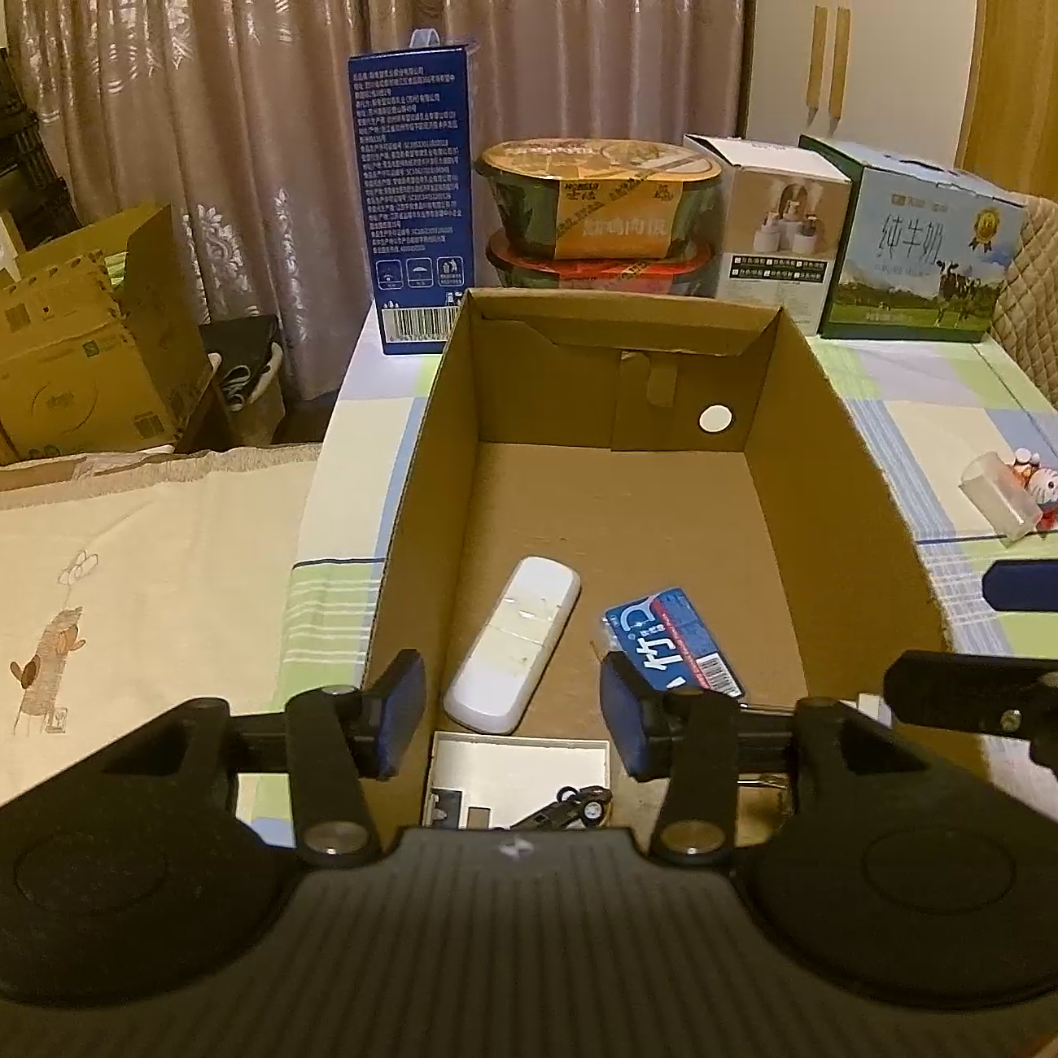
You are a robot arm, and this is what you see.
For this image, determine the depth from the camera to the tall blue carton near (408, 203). 438 millimeters
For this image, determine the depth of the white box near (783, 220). 479 millimeters
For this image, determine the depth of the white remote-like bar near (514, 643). 320 millimeters
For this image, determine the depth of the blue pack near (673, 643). 300 millimeters
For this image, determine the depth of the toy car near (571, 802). 259 millimeters
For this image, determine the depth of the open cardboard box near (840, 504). 284 millimeters
